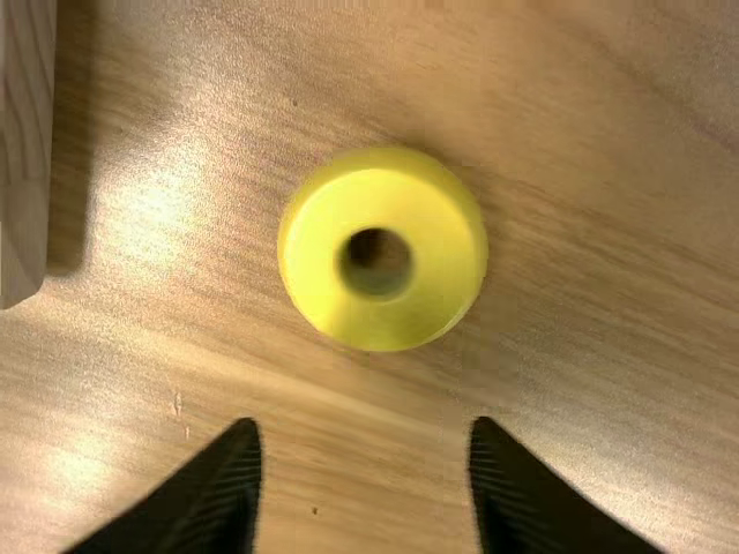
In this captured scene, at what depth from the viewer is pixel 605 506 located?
5.86 inches

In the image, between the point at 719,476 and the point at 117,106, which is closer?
the point at 117,106

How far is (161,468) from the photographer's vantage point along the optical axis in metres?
0.150

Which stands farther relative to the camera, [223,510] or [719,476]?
[719,476]

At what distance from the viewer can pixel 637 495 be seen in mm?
147

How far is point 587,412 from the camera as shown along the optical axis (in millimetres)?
136

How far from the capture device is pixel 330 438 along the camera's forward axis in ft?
0.469

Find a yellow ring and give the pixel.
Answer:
[405,319]

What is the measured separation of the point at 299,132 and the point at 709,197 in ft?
0.343

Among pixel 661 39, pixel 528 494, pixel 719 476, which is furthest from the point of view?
pixel 719 476

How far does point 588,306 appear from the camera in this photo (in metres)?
0.124

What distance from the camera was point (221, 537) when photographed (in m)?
0.077

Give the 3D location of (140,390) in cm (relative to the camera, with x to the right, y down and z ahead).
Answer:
(-6.9, 3.5, 13.9)

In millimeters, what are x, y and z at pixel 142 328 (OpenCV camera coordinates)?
(-65, 15, 131)

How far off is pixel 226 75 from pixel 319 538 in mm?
152

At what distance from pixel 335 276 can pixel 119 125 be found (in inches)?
2.64

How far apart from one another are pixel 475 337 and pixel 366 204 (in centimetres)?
5.6

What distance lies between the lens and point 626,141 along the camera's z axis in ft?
0.355
